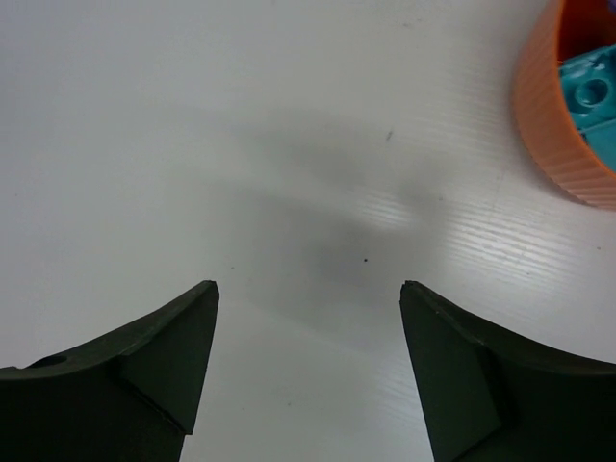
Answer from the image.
> Which is nearer in depth, pixel (278, 430) or pixel (567, 22)?
pixel (567, 22)
> Which is nearest the camera out of pixel (488, 210) and pixel (157, 314)?
pixel (157, 314)
> the depth at pixel (370, 158) in centimeters? No need to be exact. Digits only.
27
